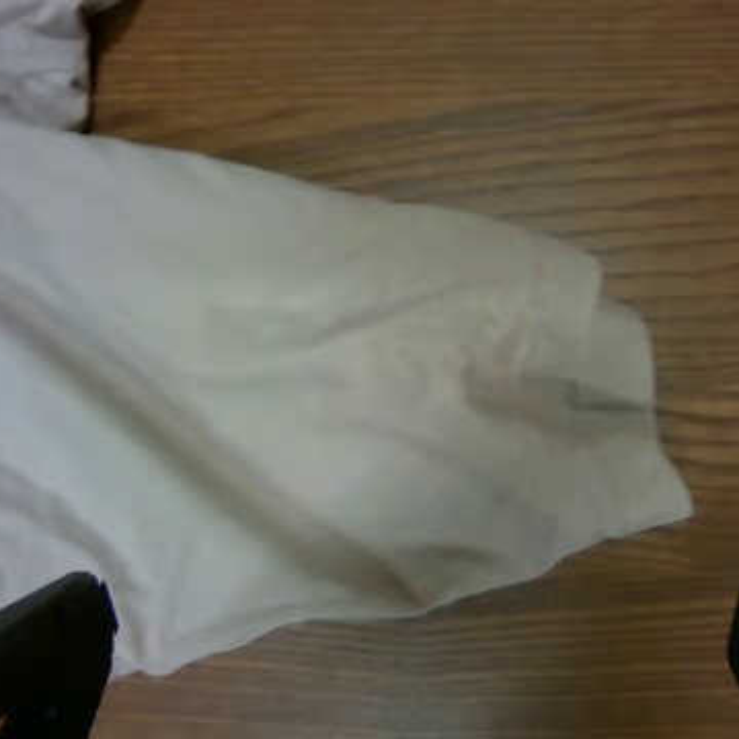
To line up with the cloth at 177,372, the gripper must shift left.
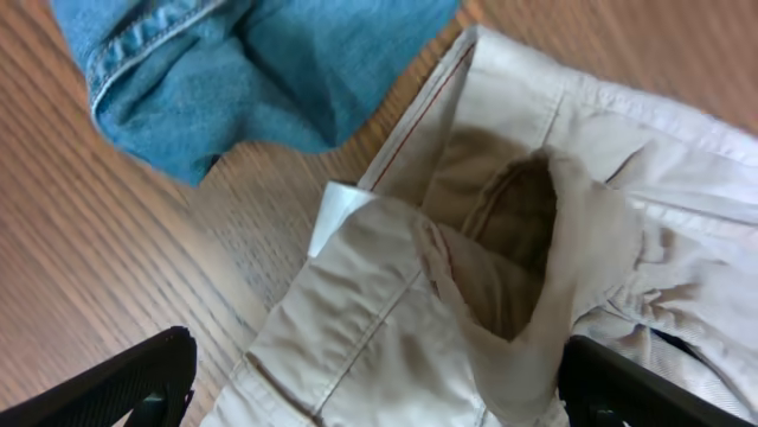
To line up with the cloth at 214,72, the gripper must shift left.
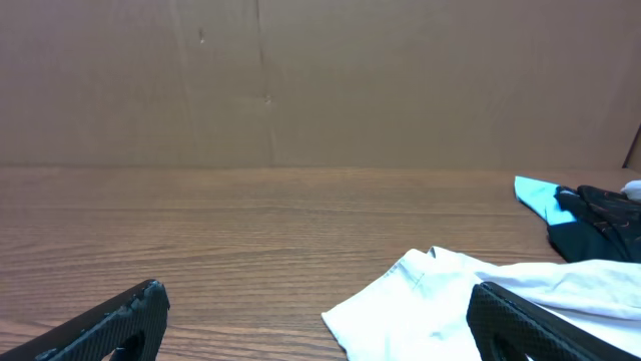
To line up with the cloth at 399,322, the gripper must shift right.
